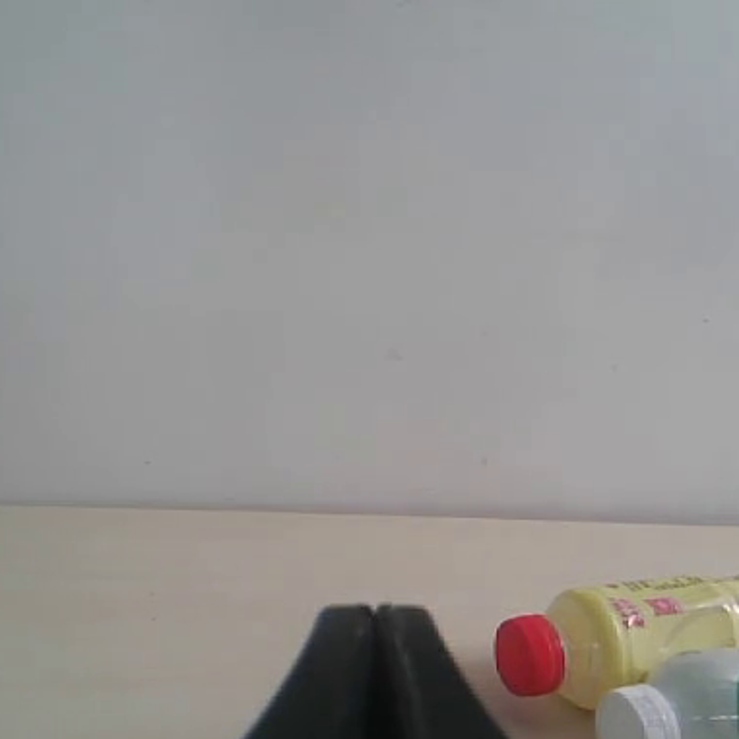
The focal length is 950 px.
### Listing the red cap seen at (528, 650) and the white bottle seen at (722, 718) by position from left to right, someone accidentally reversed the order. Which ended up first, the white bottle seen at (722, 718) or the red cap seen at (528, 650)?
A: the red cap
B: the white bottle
B

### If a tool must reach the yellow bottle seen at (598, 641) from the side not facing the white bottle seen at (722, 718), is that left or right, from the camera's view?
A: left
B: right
A

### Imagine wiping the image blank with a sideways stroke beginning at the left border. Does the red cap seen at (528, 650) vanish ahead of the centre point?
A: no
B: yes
A

